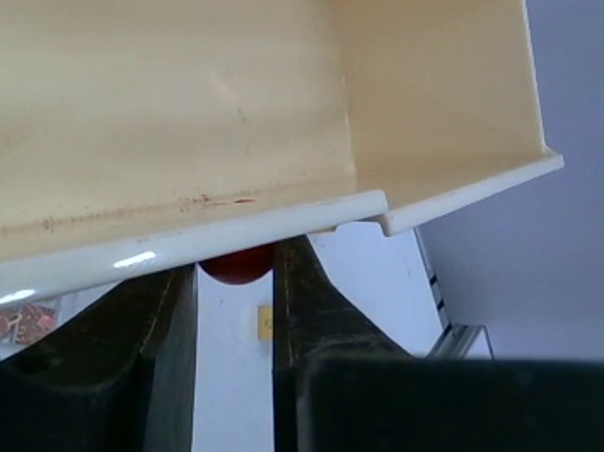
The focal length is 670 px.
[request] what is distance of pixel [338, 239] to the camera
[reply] 54.6 cm.
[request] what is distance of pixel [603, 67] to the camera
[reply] 57.6 cm.
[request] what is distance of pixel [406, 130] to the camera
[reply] 23.6 cm.
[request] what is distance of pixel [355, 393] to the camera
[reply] 3.4 cm.
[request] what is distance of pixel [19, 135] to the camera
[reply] 14.3 cm.
